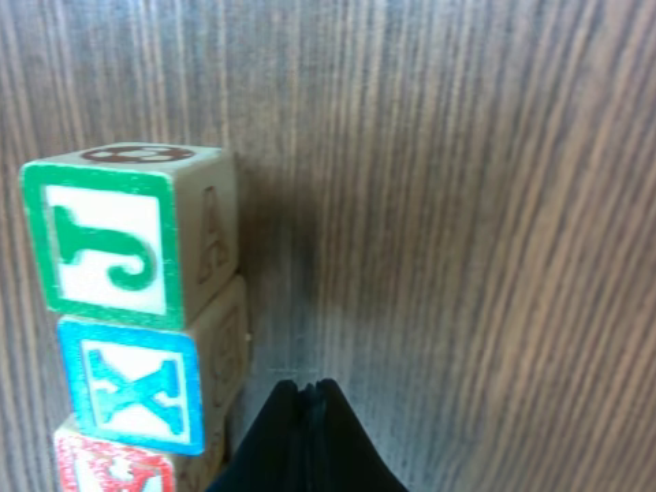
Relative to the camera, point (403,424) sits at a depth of 11.6 cm.
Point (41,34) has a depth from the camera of 9.7 cm.
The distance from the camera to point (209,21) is 9.0 cm.
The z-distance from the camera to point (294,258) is 10.5 cm.
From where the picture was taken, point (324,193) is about 9.9 cm away.
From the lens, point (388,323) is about 10.7 cm away.
